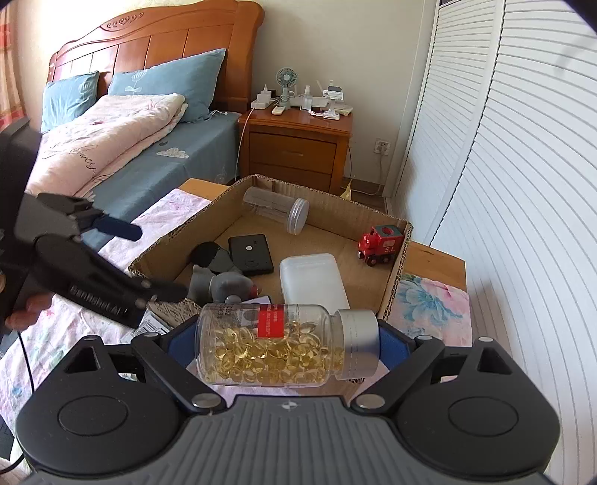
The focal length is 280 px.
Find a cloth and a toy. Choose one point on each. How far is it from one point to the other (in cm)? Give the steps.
Cloth: pixel (75, 152), depth ≈ 61.5 cm
Toy: pixel (378, 244), depth ≈ 34.9 cm
Gap in the image plane ≈ 82.5 cm
Depth gap = 61.5 - 34.9 = 26.6 cm
Straight-line distance = √(gap in the image plane² + depth gap²) = √(82.5² + 26.6²) = 86.7 cm
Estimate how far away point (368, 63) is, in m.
1.106
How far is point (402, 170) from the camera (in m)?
1.383
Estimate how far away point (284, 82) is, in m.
1.115
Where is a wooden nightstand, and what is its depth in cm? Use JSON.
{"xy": [295, 147], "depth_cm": 111.1}
